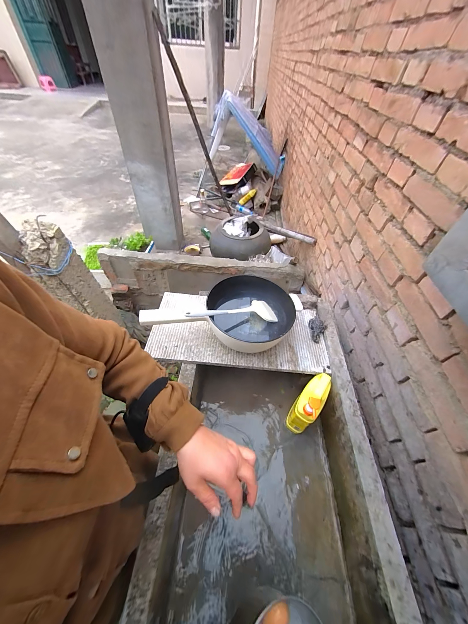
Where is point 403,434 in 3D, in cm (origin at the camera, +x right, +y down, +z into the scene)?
(43.1, 31.2, 57.3)

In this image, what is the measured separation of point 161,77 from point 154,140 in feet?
1.20

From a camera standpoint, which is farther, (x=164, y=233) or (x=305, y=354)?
(x=164, y=233)

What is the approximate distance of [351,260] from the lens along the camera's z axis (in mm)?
887

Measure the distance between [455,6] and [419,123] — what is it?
0.21 meters

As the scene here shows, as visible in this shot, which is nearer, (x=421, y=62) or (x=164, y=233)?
(x=421, y=62)

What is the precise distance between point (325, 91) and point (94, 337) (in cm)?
175.1

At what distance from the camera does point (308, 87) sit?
159.8 centimetres

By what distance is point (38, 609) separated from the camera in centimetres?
15.5

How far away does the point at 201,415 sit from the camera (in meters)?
0.36

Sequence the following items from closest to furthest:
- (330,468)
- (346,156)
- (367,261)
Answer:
1. (330,468)
2. (367,261)
3. (346,156)

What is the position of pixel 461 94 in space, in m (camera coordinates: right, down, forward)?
(0.484, -0.463, 0.479)

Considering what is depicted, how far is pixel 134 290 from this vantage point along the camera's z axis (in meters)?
1.49

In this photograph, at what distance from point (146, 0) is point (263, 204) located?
1.50 metres

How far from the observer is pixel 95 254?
1.74 meters

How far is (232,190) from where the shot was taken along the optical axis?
8.133 ft

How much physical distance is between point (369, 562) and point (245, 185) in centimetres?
271.7

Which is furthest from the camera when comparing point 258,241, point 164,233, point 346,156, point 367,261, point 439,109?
point 164,233

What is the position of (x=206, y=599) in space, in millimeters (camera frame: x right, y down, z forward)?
(-69, 718, 563)

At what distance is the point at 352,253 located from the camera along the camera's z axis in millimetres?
875

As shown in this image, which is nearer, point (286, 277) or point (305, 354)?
point (305, 354)

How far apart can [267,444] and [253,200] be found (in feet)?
7.47

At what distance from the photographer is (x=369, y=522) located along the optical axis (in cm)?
48.0
